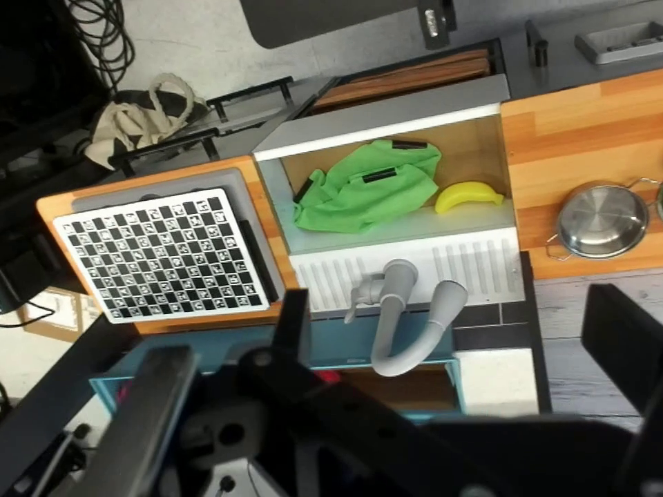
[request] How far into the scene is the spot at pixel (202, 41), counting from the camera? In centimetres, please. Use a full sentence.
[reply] The z-distance from the camera to the spot at pixel (202, 41) is 125.0 centimetres.
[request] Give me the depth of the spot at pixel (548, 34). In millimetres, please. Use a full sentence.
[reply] Looking through the camera, the spot at pixel (548, 34) is about 881 millimetres away.
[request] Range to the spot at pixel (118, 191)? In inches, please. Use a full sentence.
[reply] The spot at pixel (118, 191) sits 32.2 inches from the camera.
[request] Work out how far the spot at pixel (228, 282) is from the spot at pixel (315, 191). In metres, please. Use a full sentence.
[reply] A straight line from the spot at pixel (228, 282) to the spot at pixel (315, 191) would be 0.192 metres long.
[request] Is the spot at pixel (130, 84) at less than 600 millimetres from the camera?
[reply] No
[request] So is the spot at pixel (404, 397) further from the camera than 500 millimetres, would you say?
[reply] Yes
